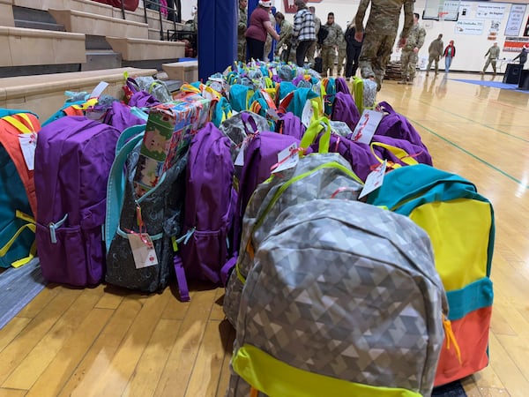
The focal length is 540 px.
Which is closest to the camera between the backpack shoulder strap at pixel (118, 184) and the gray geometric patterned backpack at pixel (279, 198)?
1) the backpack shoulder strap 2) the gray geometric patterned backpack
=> 2)
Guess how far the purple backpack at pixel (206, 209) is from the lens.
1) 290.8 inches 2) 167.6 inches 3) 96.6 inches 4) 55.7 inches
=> 4)
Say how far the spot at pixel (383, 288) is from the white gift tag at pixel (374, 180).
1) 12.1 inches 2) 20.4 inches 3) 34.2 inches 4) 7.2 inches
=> 1)
